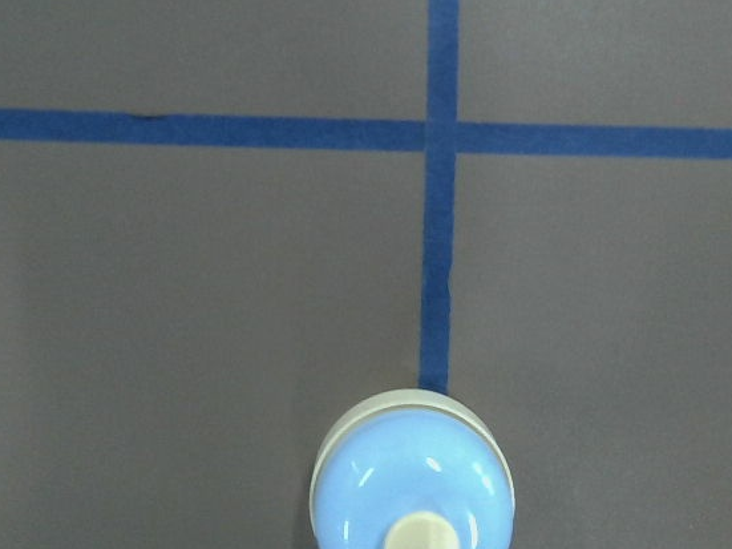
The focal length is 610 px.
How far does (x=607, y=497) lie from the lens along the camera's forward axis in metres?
0.204

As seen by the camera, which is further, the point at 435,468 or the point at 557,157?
the point at 557,157

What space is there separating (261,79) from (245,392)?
0.102 m

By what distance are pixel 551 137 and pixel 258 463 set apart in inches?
5.65

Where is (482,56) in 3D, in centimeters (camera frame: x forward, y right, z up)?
(19.6, 3.8, 7.0)

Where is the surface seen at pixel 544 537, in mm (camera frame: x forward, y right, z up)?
(204, 59, -87)

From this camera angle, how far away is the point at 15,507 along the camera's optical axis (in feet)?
0.674

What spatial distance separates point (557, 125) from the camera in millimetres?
197

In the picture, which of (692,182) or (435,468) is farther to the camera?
(692,182)

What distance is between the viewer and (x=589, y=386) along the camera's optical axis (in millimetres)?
202

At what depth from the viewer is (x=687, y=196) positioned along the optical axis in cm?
19.8

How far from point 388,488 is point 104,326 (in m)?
0.106

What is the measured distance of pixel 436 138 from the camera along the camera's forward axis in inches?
7.78

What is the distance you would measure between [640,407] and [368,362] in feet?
0.298

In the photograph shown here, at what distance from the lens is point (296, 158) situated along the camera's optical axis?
19.9 cm

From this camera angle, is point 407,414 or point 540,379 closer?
point 407,414

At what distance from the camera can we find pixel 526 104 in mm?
197

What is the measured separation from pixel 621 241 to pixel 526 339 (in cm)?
4.4

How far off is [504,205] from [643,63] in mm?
64

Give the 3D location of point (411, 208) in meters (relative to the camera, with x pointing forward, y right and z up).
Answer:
(0.199, 0.015, 0.022)

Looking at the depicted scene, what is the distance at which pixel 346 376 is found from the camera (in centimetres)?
20.2
